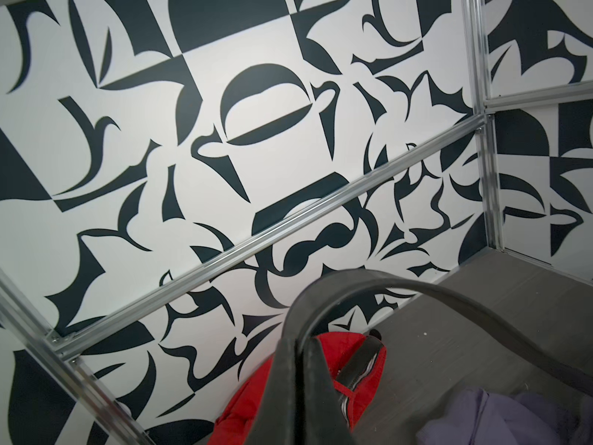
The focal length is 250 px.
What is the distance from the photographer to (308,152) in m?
0.60

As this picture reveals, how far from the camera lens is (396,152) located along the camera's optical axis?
0.69m

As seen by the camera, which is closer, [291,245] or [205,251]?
[205,251]

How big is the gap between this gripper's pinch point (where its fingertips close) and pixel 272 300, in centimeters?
60.6

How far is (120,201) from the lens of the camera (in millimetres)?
493

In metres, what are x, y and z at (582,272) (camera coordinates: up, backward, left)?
(-0.124, -0.674, -0.764)

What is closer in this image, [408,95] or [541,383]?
[541,383]

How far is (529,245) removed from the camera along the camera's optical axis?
799mm

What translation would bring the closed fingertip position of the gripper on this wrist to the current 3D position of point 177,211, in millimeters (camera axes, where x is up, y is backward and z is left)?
(71, -439, 257)

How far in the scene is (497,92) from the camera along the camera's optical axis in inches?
26.92

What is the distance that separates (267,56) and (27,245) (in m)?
0.57

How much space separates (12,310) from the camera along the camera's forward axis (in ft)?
1.47

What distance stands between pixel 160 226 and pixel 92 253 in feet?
0.44

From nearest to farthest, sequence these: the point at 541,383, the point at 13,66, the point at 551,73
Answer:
1. the point at 13,66
2. the point at 541,383
3. the point at 551,73

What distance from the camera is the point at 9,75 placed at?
0.39 m

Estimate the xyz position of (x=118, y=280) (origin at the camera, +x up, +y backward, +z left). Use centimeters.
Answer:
(-11.4, -53.0, 38.0)

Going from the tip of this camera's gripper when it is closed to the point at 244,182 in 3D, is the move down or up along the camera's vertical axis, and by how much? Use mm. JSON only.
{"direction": "up", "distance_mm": 134}

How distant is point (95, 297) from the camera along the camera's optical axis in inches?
20.61

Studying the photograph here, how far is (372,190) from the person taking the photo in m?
0.69

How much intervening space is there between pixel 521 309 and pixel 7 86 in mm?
1160

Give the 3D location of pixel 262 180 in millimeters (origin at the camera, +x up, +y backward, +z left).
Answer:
(93, -582, 78)

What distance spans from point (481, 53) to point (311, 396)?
90.4cm

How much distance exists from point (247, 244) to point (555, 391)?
2.219ft

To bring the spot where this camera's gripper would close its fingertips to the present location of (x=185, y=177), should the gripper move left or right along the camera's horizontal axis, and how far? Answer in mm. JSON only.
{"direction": "left", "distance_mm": 235}

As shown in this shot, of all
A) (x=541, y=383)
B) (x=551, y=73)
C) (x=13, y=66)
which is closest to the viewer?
(x=13, y=66)

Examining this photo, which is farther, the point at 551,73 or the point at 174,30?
the point at 551,73

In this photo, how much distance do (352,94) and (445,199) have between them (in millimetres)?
446
